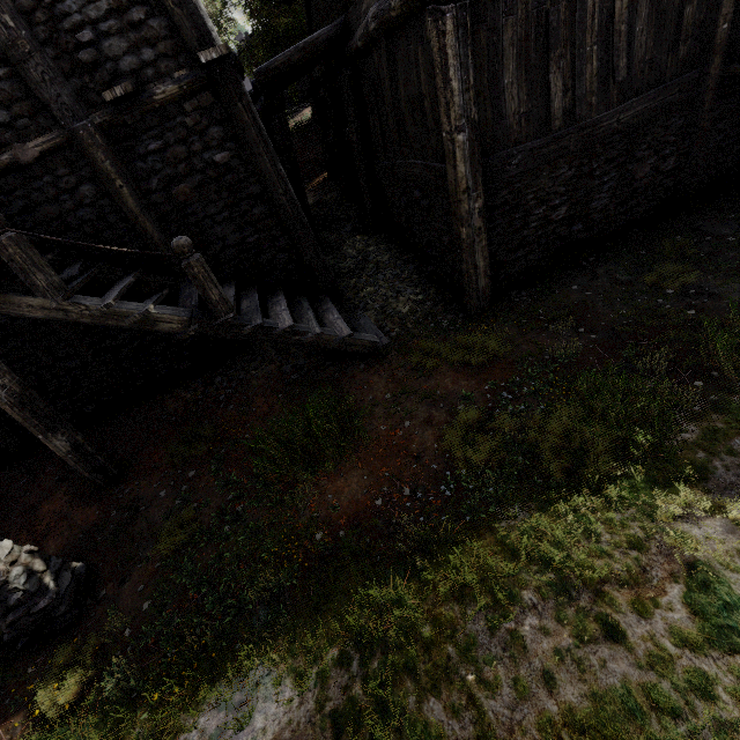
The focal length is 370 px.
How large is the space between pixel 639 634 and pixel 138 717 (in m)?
4.82

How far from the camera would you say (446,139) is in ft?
19.0

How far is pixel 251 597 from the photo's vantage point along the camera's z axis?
171 inches

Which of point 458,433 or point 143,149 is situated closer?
point 458,433

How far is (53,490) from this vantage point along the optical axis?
7180 millimetres

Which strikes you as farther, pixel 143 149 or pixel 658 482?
pixel 143 149

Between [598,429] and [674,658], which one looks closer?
[674,658]

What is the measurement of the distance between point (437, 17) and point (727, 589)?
286 inches

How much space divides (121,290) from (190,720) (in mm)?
5633

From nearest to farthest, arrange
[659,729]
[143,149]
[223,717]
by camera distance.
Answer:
[659,729] → [223,717] → [143,149]

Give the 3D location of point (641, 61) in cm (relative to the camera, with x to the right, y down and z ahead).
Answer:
(456, -519, 623)

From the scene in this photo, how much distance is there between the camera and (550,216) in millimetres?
7074

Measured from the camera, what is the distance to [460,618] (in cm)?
357

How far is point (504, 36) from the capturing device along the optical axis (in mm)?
5488

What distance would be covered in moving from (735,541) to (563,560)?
147cm

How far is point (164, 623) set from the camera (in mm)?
4570

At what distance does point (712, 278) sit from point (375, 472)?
6.48 meters

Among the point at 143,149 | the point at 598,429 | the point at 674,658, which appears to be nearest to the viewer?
the point at 674,658

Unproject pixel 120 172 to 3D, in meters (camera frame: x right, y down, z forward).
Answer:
(-4.31, -3.41, 6.40)

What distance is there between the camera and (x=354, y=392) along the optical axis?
244 inches

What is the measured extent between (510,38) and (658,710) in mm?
7976

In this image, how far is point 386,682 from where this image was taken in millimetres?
3301

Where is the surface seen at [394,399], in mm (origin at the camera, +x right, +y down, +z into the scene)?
(431, 511, 6414)
